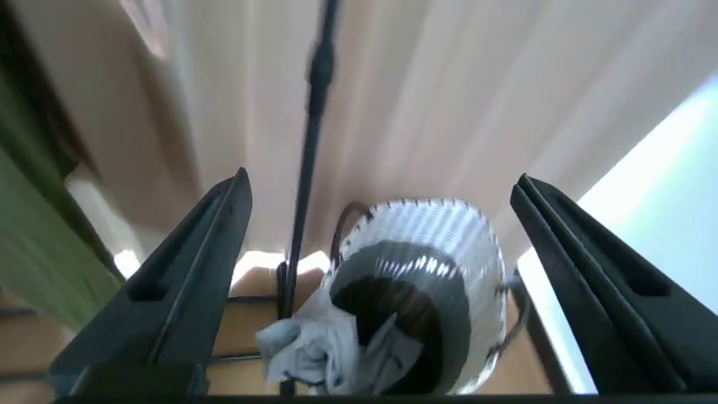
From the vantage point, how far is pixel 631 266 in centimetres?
11.7

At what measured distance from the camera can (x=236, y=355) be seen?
91.5cm

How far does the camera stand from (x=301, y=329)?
0.512 metres

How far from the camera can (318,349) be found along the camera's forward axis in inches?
20.42

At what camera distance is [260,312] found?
990 mm

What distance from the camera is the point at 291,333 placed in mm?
518

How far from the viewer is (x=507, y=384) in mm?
1171

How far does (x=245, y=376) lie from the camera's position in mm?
907
